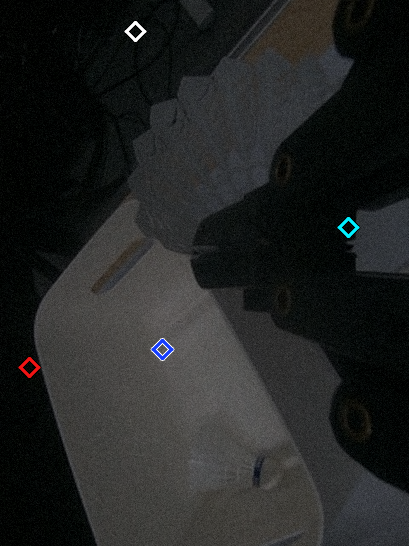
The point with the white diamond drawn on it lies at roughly 5.1 feet from the camera.
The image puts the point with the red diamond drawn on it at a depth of 4.4 feet.
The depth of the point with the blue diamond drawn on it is 1.4 feet.
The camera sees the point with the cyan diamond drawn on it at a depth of 0.3 feet.
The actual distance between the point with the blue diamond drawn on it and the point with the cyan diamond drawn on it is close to 1.2 feet.
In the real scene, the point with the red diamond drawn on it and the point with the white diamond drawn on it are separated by 4.6 feet, point to point.
